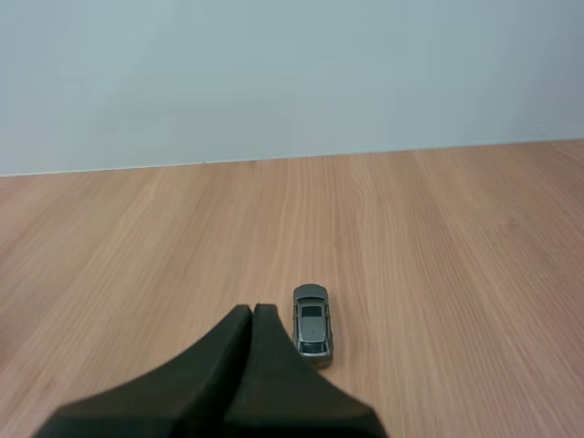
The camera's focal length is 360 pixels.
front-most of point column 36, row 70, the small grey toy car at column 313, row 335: small grey toy car at column 313, row 335
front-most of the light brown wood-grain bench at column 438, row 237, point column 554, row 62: light brown wood-grain bench at column 438, row 237
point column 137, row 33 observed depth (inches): 15.6
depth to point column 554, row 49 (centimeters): 38.4
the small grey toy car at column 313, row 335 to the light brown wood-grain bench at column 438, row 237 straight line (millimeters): 163
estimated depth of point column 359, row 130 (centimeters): 45.5
